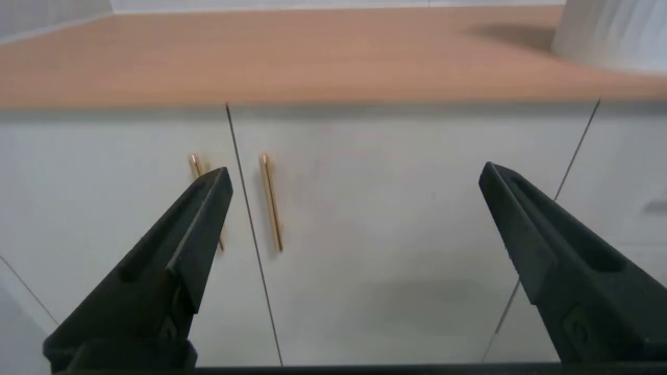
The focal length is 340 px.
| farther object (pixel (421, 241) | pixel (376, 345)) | Pixel (376, 345). |
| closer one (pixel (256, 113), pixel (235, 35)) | Pixel (256, 113). |
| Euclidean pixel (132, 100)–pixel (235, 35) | 25.7 centimetres. |
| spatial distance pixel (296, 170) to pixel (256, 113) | 8.4 centimetres. |
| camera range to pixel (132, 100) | 33.9 centimetres. |
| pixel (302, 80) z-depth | 34.4 centimetres. |
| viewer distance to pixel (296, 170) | 40.1 centimetres. |
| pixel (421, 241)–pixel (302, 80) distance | 27.6 centimetres. |
